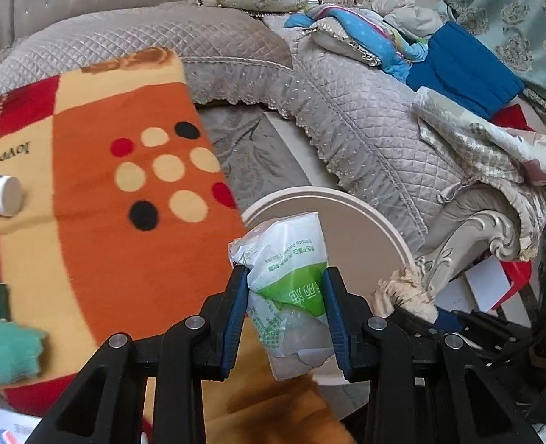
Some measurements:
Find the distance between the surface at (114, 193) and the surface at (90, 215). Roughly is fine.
32 mm
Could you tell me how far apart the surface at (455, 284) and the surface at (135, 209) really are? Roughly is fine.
851 mm
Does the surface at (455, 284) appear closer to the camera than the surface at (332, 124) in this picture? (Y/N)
Y
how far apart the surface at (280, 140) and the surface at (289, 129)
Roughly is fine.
76 mm
